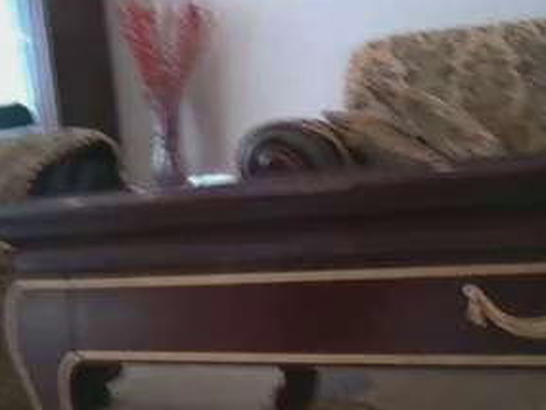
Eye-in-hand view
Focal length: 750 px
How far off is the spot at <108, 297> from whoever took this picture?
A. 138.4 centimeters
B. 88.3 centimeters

B. 88.3 centimeters

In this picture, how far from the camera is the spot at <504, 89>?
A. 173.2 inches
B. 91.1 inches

B. 91.1 inches

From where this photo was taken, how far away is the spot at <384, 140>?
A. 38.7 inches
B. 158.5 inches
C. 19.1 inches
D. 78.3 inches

D. 78.3 inches

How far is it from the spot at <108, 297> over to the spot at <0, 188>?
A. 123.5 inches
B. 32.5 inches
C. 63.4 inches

B. 32.5 inches

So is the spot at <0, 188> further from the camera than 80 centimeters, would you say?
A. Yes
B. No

A. Yes

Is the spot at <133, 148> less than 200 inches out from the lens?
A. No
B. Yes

B. Yes

